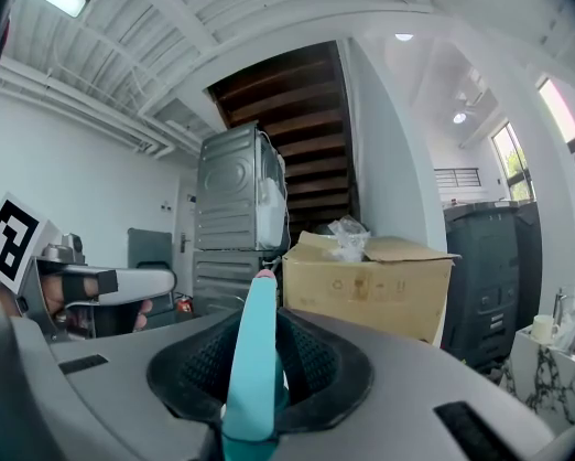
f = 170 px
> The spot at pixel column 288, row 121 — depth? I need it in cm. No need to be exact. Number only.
154
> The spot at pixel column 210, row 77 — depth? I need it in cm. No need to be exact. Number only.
102
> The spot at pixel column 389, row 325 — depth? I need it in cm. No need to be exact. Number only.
43
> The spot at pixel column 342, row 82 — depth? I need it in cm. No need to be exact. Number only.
117
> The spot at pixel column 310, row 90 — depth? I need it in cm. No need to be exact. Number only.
128
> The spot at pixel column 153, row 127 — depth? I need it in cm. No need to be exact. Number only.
140
